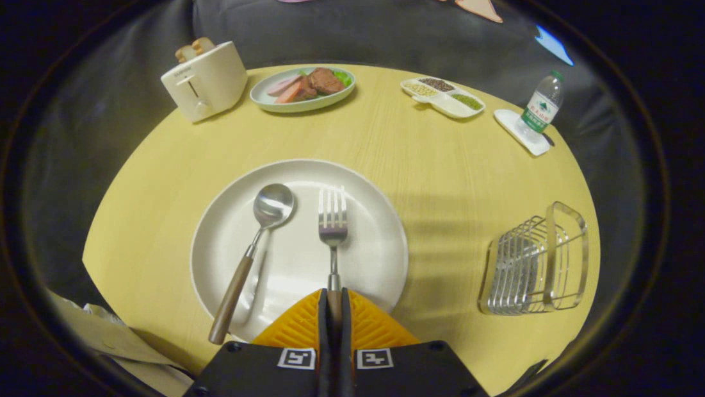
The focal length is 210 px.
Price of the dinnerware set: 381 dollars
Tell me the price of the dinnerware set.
381 dollars
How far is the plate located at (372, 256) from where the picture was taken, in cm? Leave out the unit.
20.2
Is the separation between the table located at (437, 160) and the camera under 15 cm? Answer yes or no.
no
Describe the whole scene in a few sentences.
A light yellow table holds a large white plate with a spoon and a fork on it, and a gripper is at the fork's handle. Behind the plate are a white toaster with bread, a dish of meat-like food with greens, a divided dish and a bottle on a small white tray. A metal wire basket stands on the right, and dark material surrounds the table.
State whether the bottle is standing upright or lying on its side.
The bottle is standing upright.
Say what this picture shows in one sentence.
A gripper reaches over a yellow table toward a fork on a large white plate, with food, a toaster and other items around it.
